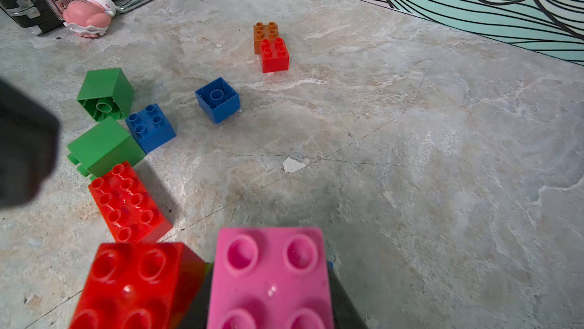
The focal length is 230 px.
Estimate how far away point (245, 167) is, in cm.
20.8
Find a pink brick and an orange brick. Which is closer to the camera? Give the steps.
Pink brick: pixel (270, 284), depth ≈ 6.1 cm
Orange brick: pixel (265, 31), depth ≈ 30.1 cm
Comparison: 6.1 < 30.1
Answer: pink brick
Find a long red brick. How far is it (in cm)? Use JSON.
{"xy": [126, 202], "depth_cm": 17.5}
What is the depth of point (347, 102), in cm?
25.5
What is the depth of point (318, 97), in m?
0.258
